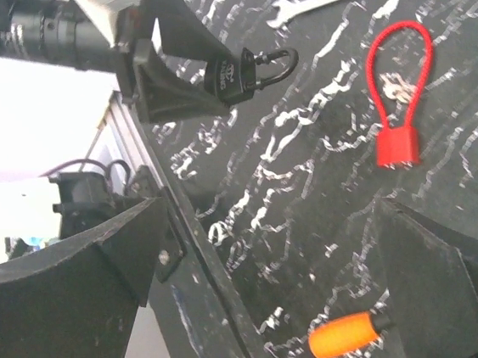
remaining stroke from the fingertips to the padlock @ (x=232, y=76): 21.5 centimeters.
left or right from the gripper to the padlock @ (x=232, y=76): Left.
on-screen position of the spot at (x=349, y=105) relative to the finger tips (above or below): Above.
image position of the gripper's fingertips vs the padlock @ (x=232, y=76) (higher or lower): Lower.
